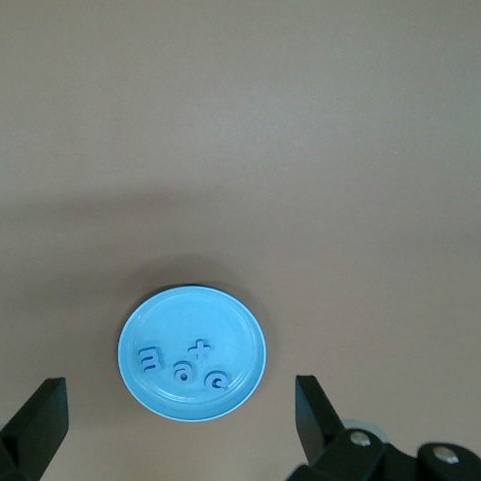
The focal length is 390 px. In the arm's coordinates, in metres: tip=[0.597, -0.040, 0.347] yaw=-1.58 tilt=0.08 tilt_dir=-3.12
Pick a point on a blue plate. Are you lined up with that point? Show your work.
Blue plate: pixel (191, 350)
Where the gripper would land: (194, 236)
Gap right in the picture ≈ -0.007 m
Gap up in the picture ≈ -0.156 m
Picture right, in the arm's axes = (cos(yaw), sin(yaw)) = (cos(-1.58), sin(-1.58)) = (-0.009, -1.000)
Picture up, in the arm's axes = (-sin(yaw), cos(yaw)) = (1.000, -0.009)
Move = gap right × picture right + gap up × picture up = -0.007 × (-0.009, -1.000) + (-0.156) × (1.000, -0.009) = (-0.156, 0.008) m
Goal = tip + move = (0.597, -0.040) + (-0.156, 0.008) = (0.441, -0.032) m
Distance to move = √((-0.156)² + 0.008²) = 0.156 m
Lined up (within 0.02 m)? 0.156 ≥ 0.02, so no
